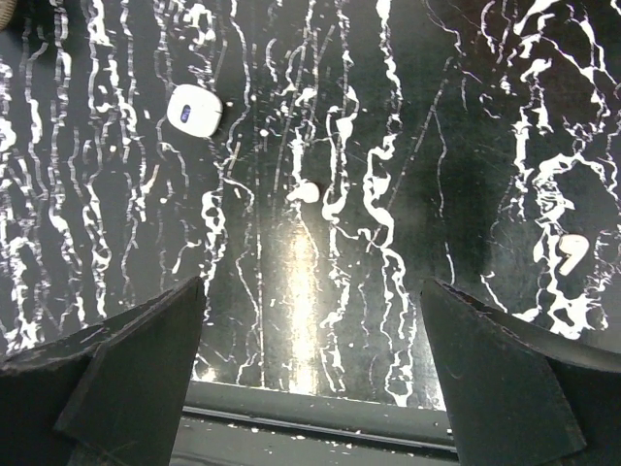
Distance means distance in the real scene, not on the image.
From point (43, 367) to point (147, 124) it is 395 mm.
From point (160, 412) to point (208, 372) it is 319 mm.
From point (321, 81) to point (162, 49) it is 183 mm.
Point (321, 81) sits 347 mm from the camera.
